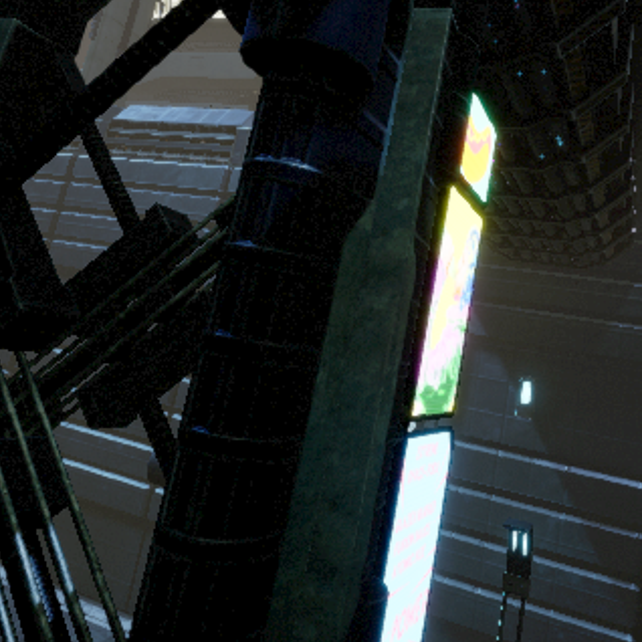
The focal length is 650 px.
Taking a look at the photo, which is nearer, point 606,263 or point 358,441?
point 358,441

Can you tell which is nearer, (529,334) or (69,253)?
(529,334)

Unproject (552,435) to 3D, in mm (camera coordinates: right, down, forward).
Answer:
(5113, 2425, 14194)

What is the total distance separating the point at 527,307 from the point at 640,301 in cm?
249

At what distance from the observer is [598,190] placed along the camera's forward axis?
8715 millimetres

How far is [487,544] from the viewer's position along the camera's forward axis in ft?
47.5

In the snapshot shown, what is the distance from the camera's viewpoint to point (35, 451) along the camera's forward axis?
7.35 feet

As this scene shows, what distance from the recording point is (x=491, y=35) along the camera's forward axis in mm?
4636

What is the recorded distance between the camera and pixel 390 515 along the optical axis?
3045 millimetres

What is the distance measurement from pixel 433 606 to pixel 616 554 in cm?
407

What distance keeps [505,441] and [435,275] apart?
12.4 m

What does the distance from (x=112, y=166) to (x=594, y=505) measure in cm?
1287

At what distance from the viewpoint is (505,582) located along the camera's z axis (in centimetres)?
975

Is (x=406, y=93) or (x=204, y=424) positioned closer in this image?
(x=204, y=424)

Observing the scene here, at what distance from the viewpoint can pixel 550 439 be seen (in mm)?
14207

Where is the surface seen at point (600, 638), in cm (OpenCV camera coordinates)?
(558, 614, 1329)

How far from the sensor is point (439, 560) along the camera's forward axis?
14878mm

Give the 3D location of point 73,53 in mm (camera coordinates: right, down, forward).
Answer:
(-1545, -1707, 4084)

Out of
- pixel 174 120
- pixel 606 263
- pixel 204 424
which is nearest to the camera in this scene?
pixel 204 424

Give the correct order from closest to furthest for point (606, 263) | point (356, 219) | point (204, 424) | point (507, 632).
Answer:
point (204, 424), point (356, 219), point (606, 263), point (507, 632)

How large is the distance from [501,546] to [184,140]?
47.6 feet

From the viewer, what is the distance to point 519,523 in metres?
9.18

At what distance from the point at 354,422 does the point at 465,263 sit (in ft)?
4.91
